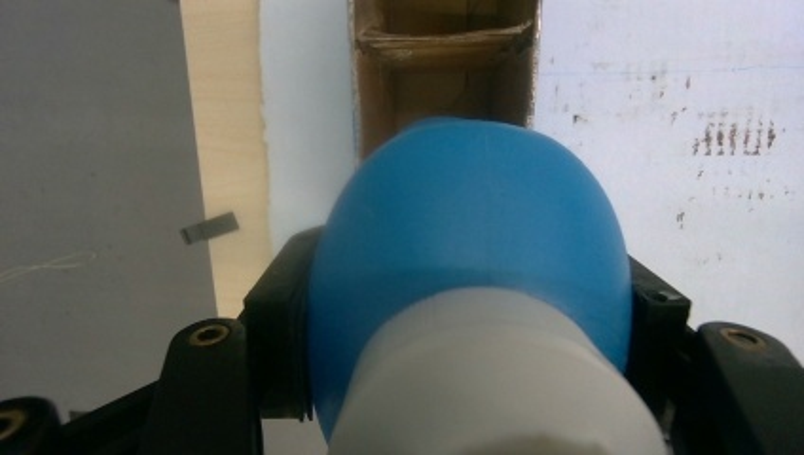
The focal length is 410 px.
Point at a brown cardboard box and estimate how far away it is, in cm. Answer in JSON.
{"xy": [442, 52], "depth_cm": 27.5}
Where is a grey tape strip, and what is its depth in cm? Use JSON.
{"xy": [219, 224], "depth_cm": 44.5}
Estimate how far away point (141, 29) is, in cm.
95.1
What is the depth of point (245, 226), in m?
0.443
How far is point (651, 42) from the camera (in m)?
0.368
